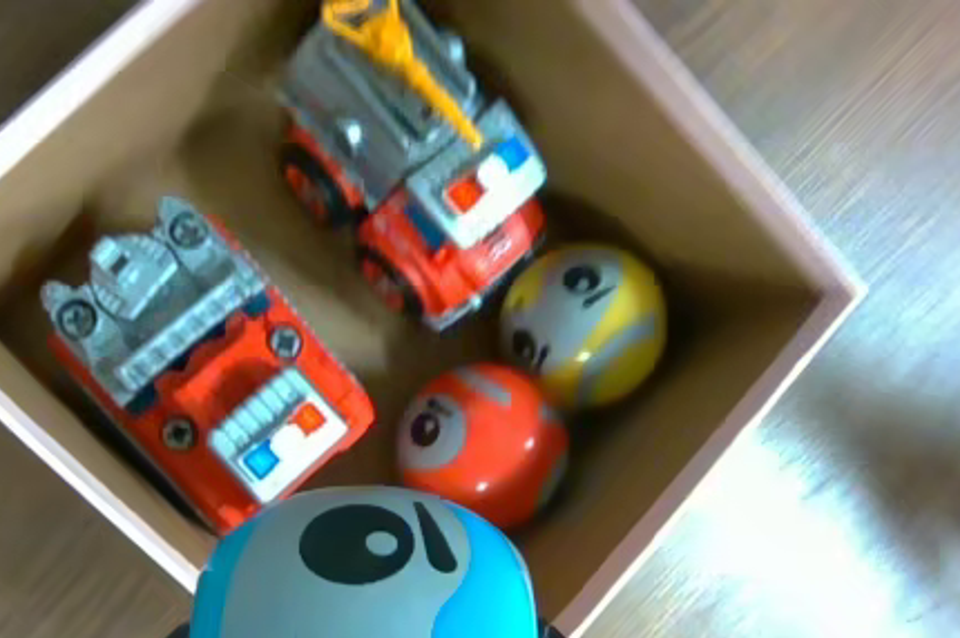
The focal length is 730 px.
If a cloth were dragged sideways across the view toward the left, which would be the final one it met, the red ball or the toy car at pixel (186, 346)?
The toy car.
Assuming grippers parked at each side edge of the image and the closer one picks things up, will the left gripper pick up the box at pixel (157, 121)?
Yes.
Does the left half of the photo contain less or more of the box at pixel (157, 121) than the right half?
More.
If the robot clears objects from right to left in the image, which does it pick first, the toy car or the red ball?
The red ball.
